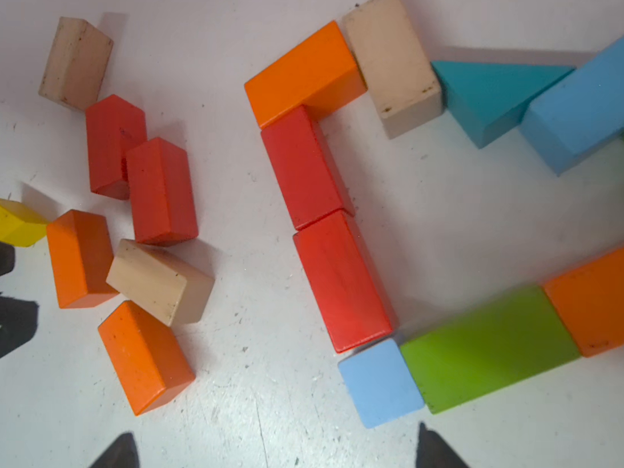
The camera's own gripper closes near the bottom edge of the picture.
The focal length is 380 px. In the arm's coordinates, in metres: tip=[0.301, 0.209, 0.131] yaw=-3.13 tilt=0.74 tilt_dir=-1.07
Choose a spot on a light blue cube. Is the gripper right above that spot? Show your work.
Light blue cube: pixel (378, 382)
Going straight down, the gripper lands at: (361, 386)
Offset right in the image ≈ 0.008 m
Offset up in the image ≈ 0.002 m
Image right, in the arm's axes = (cos(yaw), sin(yaw)) = (cos(-3.13), sin(-3.13)) = (-1.000, -0.012)
Image up, in the arm's axes = (-sin(yaw), cos(yaw)) = (0.012, -1.000)
Move = offset right · image right + offset up · image up = 0.008 · (-1.000, -0.012) + 0.002 · (0.012, -1.000) = (-0.008, -0.002) m
Target = tip + move = (0.301, 0.209) + (-0.008, -0.002) = (0.293, 0.207) m
Distance to move = √((-0.008)² + (-0.002)²) = 0.008 m
Lined up (within 0.02 m)? 0.008 < 0.02, so yes
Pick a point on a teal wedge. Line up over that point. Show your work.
Teal wedge: pixel (492, 95)
Going straight down, the gripper lands at: (361, 386)
Offset right in the image ≈ 0.062 m
Offset up in the image ≈ 0.120 m
Image right, in the arm's axes = (cos(yaw), sin(yaw)) = (cos(-3.13), sin(-3.13)) = (-1.000, -0.012)
Image up, in the arm's axes = (-sin(yaw), cos(yaw)) = (0.012, -1.000)
Move = offset right · image right + offset up · image up = 0.062 · (-1.000, -0.012) + 0.120 · (0.012, -1.000) = (-0.061, -0.121) m
Target = tip + move = (0.301, 0.209) + (-0.061, -0.121) = (0.240, 0.088) m
Distance to move = √((-0.061)² + (-0.121)²) = 0.136 m
Lined up before moving (within 0.02 m)? 0.136 ≥ 0.02, so no
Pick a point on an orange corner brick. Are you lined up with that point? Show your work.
Orange corner brick: pixel (305, 72)
Going straight down, the gripper lands at: (361, 386)
Offset right in the image ≈ -0.024 m
Offset up in the image ≈ 0.149 m
Image right, in the arm's axes = (cos(yaw), sin(yaw)) = (cos(-3.13), sin(-3.13)) = (-1.000, -0.012)
Image up, in the arm's axes = (-sin(yaw), cos(yaw)) = (0.012, -1.000)
Move = offset right · image right + offset up · image up = -0.024 · (-1.000, -0.012) + 0.149 · (0.012, -1.000) = (0.026, -0.149) m
Target = tip + move = (0.301, 0.209) + (0.026, -0.149) = (0.327, 0.060) m
Distance to move = √(0.026² + (-0.149)²) = 0.151 m
Lined up (within 0.02 m)? 0.151 ≥ 0.02, so no
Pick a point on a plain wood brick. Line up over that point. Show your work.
Plain wood brick: pixel (395, 70)
Going straight down, the gripper lands at: (361, 386)
Offset right in the image ≈ 0.022 m
Offset up in the image ≈ 0.140 m
Image right, in the arm's axes = (cos(yaw), sin(yaw)) = (cos(-3.13), sin(-3.13)) = (-1.000, -0.012)
Image up, in the arm's axes = (-sin(yaw), cos(yaw)) = (0.012, -1.000)
Move = offset right · image right + offset up · image up = 0.022 · (-1.000, -0.012) + 0.140 · (0.012, -1.000) = (-0.020, -0.140) m
Target = tip + move = (0.301, 0.209) + (-0.020, -0.140) = (0.281, 0.069) m
Distance to move = √((-0.020)² + (-0.140)²) = 0.141 m
Lined up before moving (within 0.02 m)? 0.141 ≥ 0.02, so no
